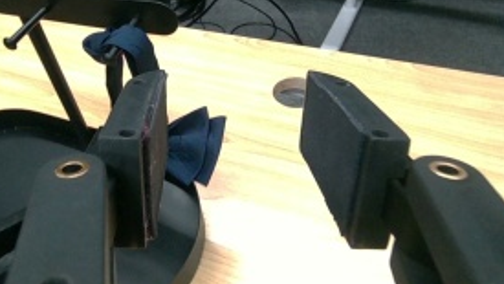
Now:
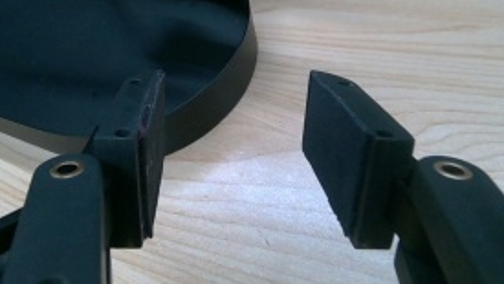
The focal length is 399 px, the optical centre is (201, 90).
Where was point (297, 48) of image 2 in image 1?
[234, 240]
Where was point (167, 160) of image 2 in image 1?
out of view
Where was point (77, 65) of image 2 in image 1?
hidden
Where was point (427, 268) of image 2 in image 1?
on the gripper
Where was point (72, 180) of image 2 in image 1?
on the gripper
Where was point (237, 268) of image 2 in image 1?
out of view
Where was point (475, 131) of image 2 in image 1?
out of view
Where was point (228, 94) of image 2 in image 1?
out of view
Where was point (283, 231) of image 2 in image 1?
out of view
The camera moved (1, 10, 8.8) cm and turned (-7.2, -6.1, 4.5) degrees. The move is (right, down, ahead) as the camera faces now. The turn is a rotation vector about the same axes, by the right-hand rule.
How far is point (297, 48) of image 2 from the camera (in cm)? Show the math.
In image 1: (234, 240)
Lens distortion: small
With the camera's turn undone = (234, 240) rotated by (7.2, 6.1, -4.5) degrees = (285, 182)
Disparity in y = 182 - 48 = 134 px
Pixels from centre = 182 - 90 = 92 px
Depth = (focal length * move down - pixels from centre * move ahead) / disparity = (399 * 10 - 92 * 8.8) / 134 = (3990 - 809.6) / 134 = 3180.4 / 134 = 23.7 cm
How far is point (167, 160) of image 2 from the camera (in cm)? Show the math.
In image 1: out of view, so can't triangulate
Estimated depth ≈ 20.8 cm
